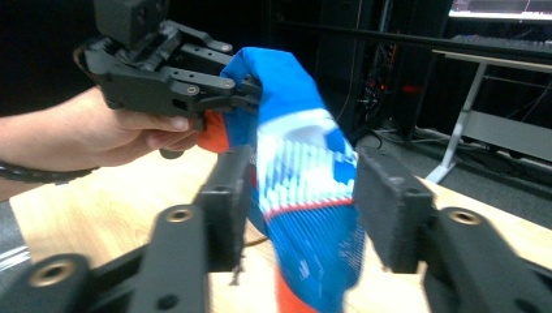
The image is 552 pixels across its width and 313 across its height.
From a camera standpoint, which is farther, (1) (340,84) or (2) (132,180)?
(1) (340,84)

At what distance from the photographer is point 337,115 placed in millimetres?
1754

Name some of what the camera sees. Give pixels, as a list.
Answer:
- striped cloth (302, 189)

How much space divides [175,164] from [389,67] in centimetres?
186.2

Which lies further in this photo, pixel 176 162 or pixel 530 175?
pixel 530 175

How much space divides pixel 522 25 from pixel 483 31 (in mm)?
141

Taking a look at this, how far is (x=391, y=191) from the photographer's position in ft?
0.238

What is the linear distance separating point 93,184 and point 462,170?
1.931 metres

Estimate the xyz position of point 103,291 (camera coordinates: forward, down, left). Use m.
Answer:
(0.060, 0.029, 0.037)

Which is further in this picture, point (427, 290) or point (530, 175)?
point (530, 175)

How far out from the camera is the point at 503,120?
1.454 m

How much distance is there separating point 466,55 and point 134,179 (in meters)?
1.141

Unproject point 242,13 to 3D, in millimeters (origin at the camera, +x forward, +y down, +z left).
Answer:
(1441, -727, 167)

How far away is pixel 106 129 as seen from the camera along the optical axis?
0.198 m

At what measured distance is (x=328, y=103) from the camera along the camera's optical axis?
176.5 cm

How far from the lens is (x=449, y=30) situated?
56.75 inches

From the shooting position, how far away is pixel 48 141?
0.205 m

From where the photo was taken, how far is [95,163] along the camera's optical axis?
229 millimetres
